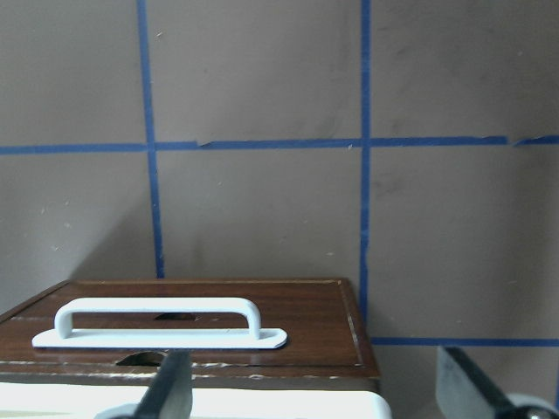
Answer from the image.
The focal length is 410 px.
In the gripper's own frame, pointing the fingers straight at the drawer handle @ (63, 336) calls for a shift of 0.192 metres to the left and 0.062 metres down.
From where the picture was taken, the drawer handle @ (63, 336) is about 0.331 metres away.
